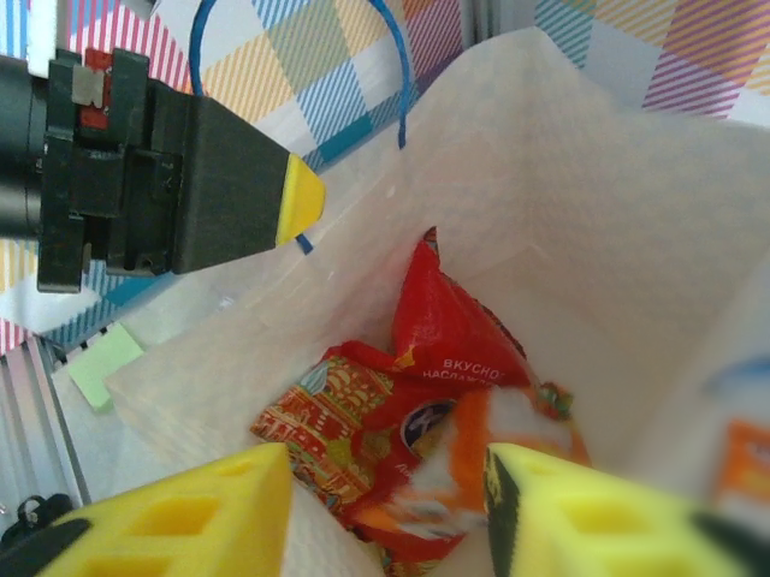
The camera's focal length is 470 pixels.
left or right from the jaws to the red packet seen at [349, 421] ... left
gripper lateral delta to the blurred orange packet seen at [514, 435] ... 0.09 meters right
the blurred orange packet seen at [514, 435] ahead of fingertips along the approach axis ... 0.18 meters
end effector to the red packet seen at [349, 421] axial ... 0.19 meters
